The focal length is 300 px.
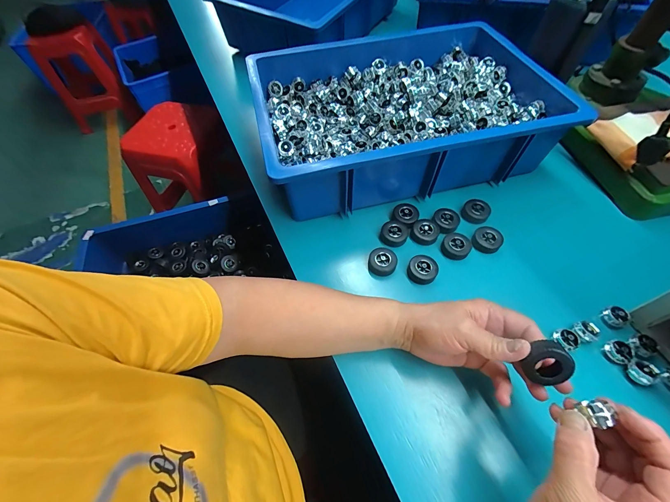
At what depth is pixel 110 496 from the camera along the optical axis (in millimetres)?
174

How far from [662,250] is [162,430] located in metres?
0.68

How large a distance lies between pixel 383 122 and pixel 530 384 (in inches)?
17.55

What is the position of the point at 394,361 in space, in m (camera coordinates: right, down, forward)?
(0.072, 0.134, 0.362)

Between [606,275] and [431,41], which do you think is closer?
[606,275]

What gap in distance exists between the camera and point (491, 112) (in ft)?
1.56

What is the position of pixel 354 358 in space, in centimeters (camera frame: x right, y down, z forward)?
(2.3, 12.4, 34.2)

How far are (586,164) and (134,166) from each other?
1.39 m

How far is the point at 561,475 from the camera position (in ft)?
0.64

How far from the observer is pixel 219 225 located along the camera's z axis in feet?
2.40

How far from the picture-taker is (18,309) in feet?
0.58

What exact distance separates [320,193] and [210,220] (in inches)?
17.01

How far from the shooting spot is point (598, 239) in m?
0.48

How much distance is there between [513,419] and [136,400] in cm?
35.3

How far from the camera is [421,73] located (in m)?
0.56

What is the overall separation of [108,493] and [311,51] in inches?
25.23

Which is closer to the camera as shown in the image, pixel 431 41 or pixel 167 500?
pixel 167 500

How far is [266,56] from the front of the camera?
54.5cm

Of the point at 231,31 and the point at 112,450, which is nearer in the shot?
the point at 112,450

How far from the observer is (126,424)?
0.20 m

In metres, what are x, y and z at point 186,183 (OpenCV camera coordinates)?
(-0.561, -0.254, 1.120)

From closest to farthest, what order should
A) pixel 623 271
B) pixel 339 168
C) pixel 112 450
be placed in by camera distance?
pixel 112 450
pixel 339 168
pixel 623 271

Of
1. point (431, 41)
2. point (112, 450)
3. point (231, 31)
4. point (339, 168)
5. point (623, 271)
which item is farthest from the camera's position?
point (231, 31)
